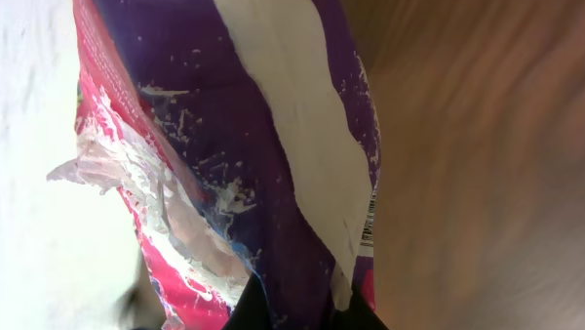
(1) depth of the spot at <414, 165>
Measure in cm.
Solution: Approximately 20.8 cm
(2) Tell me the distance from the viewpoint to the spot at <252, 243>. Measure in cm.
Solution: Approximately 6.6 cm
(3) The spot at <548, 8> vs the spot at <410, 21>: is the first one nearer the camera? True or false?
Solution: True
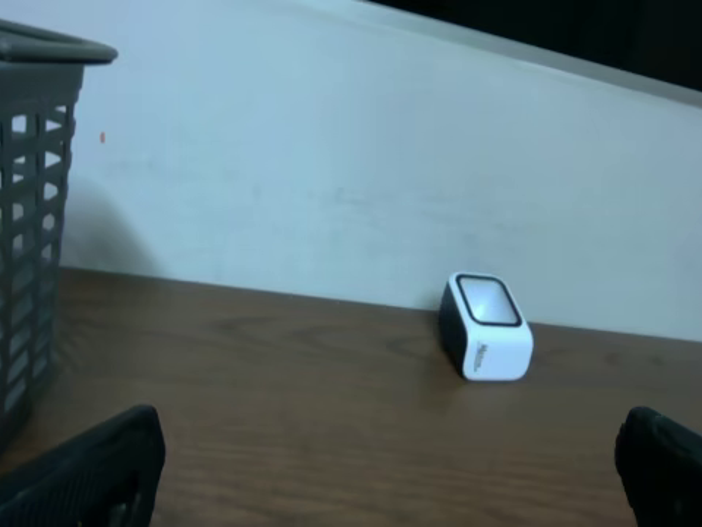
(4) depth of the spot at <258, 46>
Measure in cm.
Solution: Approximately 54.1 cm
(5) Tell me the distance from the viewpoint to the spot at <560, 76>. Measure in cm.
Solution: Approximately 57.9 cm
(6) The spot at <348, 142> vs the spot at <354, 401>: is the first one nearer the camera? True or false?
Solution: False
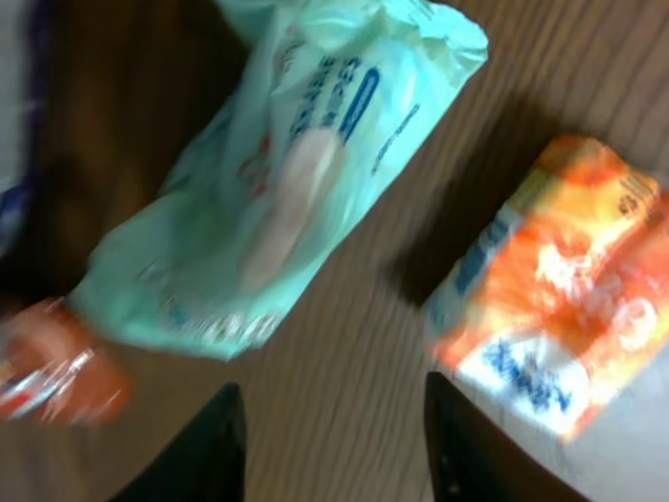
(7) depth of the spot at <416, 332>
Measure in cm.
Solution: Approximately 16.7 cm
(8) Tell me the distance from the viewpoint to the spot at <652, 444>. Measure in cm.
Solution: Approximately 17.4 cm
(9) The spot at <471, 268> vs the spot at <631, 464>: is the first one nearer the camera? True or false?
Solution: True
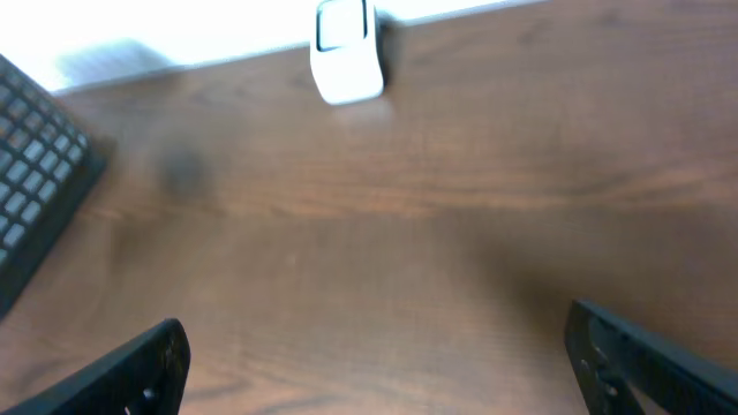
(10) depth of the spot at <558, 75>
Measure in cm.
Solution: Approximately 42.6 cm
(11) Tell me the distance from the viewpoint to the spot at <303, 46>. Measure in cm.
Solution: Approximately 63.6 cm
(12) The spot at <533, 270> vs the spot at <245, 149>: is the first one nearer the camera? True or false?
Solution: True
